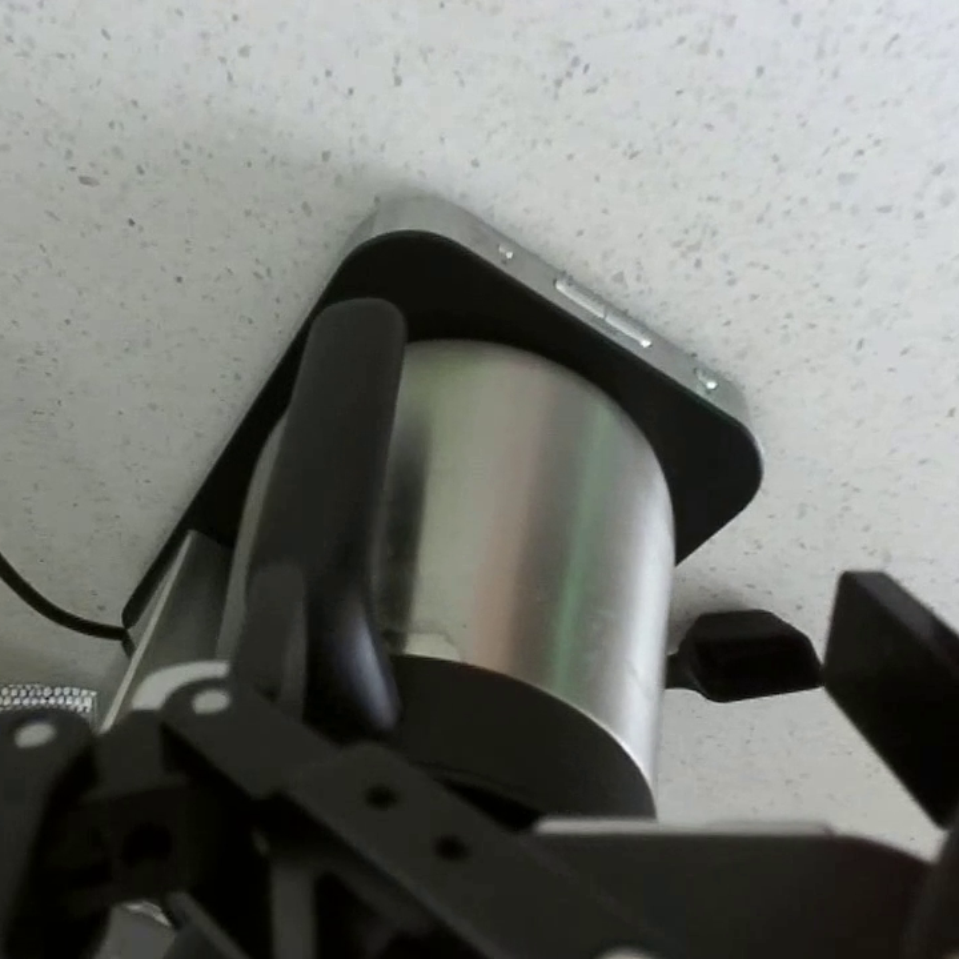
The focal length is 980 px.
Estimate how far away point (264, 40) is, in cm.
31.9
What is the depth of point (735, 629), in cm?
42.3
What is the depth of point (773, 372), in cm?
36.4
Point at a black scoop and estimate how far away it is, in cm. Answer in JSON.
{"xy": [738, 654], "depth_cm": 42.3}
